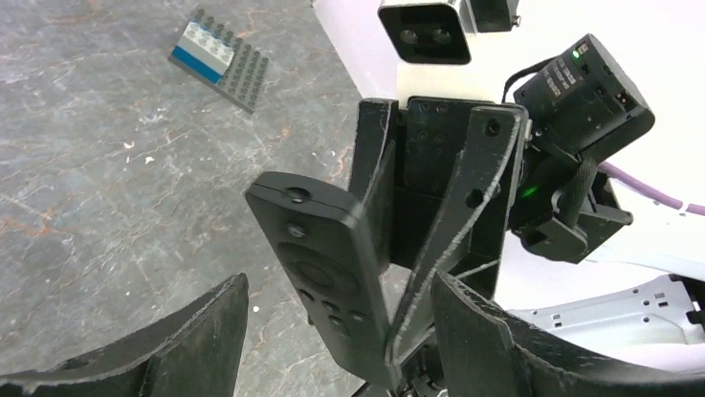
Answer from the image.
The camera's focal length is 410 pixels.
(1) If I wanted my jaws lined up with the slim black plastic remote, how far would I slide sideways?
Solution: 0.8 centimeters left
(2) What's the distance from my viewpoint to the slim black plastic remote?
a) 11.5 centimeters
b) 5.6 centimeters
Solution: a)
